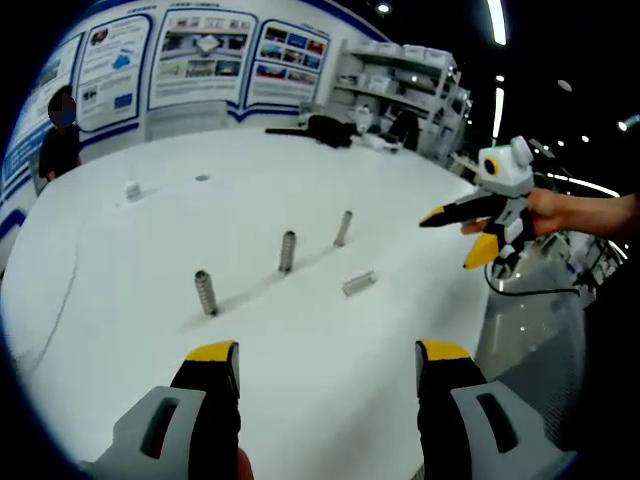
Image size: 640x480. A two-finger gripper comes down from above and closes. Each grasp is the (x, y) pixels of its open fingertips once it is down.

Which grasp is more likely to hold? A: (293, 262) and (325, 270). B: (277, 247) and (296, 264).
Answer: B

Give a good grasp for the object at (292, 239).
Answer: [[279, 246], [295, 263]]

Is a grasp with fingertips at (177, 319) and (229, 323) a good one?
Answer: No

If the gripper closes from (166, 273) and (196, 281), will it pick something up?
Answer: No

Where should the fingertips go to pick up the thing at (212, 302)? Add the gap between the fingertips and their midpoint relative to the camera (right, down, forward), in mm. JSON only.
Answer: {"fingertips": [[189, 301], [225, 290]], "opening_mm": 39, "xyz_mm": [-111, 49, 176]}

